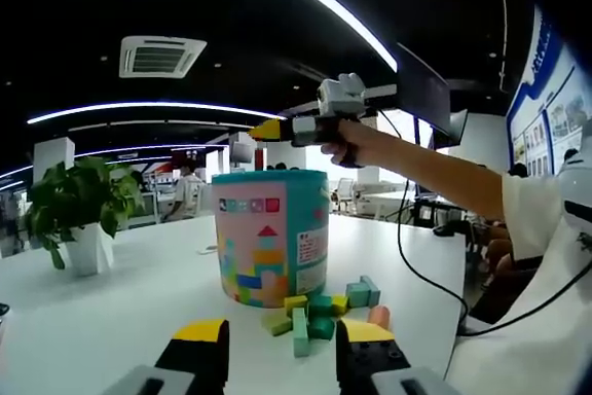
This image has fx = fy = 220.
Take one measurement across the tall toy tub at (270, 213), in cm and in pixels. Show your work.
True span ≈ 17.0 cm
Edge pixels: (218, 242), (327, 234)
Apparent span = √((327 − 218)² + (242 − 234)²) = 109 px
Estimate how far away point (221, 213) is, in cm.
32.0
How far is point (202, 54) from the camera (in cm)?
222.3
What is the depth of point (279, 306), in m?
0.320
